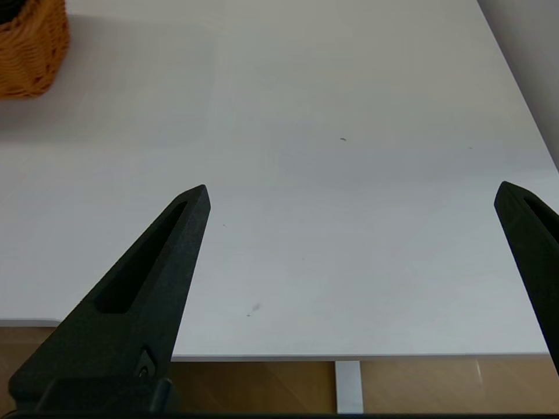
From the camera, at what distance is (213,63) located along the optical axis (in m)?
0.441

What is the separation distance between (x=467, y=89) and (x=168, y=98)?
0.342 meters

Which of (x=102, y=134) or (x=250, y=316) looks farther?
(x=102, y=134)

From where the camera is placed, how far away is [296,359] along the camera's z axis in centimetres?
26.8

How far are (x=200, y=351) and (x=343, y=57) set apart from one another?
14.44 inches

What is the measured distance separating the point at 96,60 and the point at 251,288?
12.79 inches

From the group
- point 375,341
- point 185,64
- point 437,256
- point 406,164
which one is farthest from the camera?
point 185,64

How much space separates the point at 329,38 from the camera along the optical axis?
0.477m

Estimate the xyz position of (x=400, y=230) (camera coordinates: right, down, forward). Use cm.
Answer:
(10.6, 1.8, 32.0)

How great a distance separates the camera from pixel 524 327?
270 millimetres

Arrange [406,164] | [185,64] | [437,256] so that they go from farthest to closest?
[185,64] > [406,164] > [437,256]

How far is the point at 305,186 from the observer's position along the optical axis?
34.5cm

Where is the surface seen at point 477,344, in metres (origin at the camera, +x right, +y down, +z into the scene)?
(0.147, 0.100, 0.264)

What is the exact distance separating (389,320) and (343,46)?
1.142 feet

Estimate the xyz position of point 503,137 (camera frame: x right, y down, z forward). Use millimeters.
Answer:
(245, -79, 386)

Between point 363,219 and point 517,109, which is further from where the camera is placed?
point 517,109

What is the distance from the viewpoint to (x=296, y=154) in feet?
1.202

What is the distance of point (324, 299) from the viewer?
28.5 centimetres

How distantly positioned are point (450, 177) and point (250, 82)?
9.37 inches

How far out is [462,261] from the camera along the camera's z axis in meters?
0.303

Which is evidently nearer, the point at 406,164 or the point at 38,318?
the point at 38,318

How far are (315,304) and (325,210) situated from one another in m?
0.086

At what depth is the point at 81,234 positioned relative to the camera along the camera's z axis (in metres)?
0.315
